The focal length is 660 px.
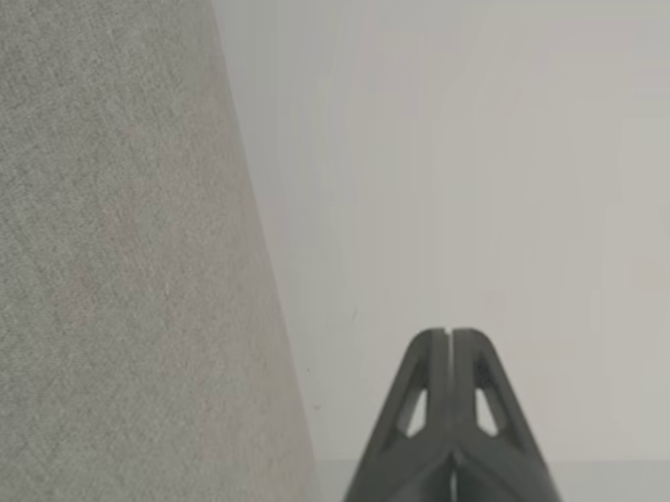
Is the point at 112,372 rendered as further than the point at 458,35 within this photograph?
No

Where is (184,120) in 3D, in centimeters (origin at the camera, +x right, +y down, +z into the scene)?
(-7.1, -6.3, 33.8)

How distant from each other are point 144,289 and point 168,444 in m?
0.070

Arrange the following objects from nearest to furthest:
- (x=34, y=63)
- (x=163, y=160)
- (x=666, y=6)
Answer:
(x=34, y=63) < (x=163, y=160) < (x=666, y=6)

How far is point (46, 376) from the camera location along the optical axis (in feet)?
0.767

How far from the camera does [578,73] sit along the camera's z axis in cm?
50.9

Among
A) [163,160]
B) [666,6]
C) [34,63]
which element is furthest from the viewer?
[666,6]

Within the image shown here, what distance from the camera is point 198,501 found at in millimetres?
334

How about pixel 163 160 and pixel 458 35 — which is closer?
pixel 163 160

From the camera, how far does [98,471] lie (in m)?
0.258

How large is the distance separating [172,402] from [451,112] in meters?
0.345

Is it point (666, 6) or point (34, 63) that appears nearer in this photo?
point (34, 63)

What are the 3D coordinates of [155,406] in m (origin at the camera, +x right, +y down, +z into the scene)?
(-0.074, 0.065, 0.296)

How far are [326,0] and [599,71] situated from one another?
225 mm

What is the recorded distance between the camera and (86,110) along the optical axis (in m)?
0.260

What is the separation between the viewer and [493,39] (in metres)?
0.512

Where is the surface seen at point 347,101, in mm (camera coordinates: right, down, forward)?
(11, -127, 567)

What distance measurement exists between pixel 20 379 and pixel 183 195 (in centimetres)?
13.1

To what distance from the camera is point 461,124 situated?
0.553m

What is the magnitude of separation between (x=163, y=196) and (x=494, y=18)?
1.039 ft

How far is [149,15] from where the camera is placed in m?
0.309

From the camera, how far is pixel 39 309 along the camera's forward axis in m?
0.232
